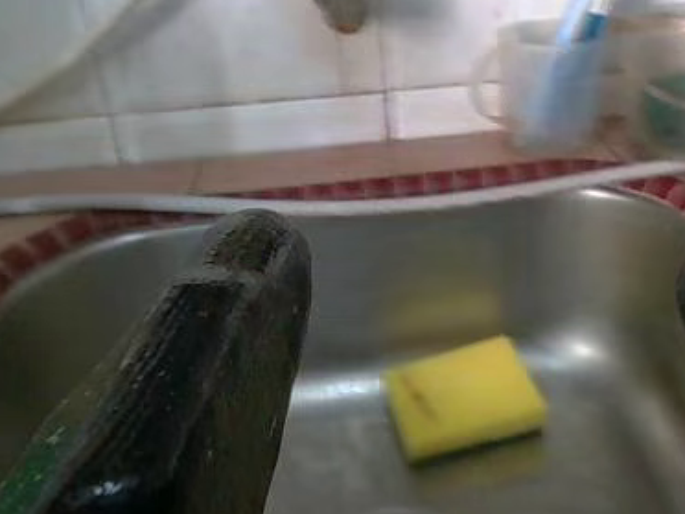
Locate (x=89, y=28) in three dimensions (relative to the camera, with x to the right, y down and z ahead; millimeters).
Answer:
(-163, -149, 493)

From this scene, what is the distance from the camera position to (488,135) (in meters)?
0.525

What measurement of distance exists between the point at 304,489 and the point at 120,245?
190 mm

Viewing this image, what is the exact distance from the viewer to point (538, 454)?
47.7 centimetres

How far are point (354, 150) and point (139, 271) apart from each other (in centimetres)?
16.5

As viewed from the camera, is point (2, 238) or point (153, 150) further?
point (153, 150)

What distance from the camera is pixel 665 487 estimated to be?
43.3cm

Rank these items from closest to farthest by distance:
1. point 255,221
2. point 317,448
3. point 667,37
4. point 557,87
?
point 255,221 → point 667,37 → point 557,87 → point 317,448

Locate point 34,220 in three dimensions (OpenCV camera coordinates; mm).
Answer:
(-185, -24, 475)

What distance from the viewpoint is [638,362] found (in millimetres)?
482

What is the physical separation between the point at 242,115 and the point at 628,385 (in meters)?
0.326

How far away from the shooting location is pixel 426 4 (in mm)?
494

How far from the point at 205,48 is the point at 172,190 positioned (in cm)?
9.8

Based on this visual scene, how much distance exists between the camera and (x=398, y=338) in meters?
0.530

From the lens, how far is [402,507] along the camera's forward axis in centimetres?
46.4

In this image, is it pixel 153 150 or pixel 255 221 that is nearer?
pixel 255 221

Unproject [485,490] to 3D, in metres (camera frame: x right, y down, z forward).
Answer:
(0.089, 0.145, 0.464)

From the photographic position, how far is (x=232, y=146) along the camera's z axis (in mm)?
539

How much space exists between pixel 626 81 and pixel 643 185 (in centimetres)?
6.6

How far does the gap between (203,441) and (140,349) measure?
0.011 metres

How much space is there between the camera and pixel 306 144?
540 millimetres

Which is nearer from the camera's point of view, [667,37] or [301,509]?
[667,37]

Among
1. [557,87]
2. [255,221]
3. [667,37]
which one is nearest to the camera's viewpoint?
[255,221]
